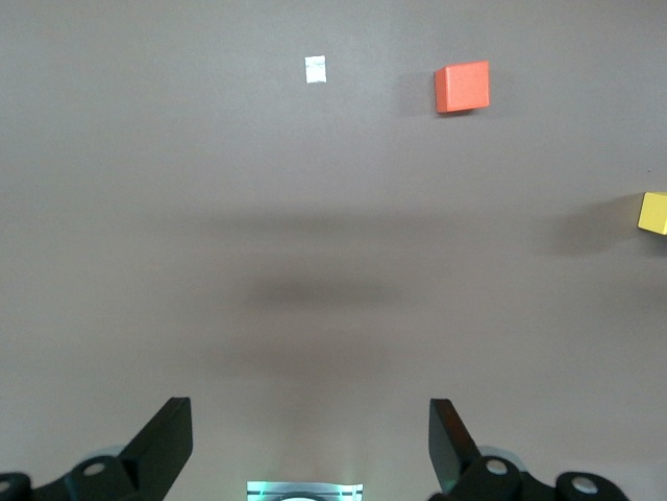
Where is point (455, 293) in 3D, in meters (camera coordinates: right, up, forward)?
(0.174, -0.057, 0.589)

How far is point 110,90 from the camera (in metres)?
0.495

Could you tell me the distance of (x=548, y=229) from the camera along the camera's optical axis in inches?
22.17

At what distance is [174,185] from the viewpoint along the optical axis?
1.746ft

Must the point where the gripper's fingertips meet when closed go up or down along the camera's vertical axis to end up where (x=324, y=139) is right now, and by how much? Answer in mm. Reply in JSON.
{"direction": "up", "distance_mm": 211}

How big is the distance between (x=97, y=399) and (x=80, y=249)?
244 millimetres

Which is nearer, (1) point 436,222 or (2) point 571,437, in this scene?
(1) point 436,222

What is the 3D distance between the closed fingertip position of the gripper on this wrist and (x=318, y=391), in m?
0.493

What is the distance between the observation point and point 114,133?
0.511 metres

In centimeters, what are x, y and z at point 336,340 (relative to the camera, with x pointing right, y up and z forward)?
(-0.1, -12.8, 60.6)

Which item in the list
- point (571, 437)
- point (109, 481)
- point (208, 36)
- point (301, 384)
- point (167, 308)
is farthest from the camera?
point (571, 437)

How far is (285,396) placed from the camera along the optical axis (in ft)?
2.078

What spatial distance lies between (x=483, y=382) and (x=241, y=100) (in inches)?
21.37

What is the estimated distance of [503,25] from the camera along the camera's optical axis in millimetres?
485

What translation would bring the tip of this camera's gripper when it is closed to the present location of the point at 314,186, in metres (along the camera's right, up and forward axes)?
(-0.020, 0.153, 0.373)

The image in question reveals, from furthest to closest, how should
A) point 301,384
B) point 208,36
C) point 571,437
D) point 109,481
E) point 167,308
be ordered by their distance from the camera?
point 571,437
point 301,384
point 167,308
point 208,36
point 109,481

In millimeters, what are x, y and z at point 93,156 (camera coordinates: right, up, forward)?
(-315, 128, 518)

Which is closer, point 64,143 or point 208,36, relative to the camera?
point 208,36

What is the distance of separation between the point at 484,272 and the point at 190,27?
49.8 centimetres

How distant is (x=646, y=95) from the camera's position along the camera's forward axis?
1.684 ft

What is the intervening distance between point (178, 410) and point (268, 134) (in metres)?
0.433

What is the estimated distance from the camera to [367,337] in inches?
23.88

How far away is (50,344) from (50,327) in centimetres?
3.0

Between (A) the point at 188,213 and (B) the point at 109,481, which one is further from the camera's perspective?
(A) the point at 188,213

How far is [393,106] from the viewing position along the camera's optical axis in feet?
1.675

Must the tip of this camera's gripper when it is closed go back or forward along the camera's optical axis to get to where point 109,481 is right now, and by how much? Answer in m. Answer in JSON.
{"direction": "back", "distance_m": 0.066}

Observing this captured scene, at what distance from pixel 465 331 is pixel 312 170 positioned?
1.077 feet
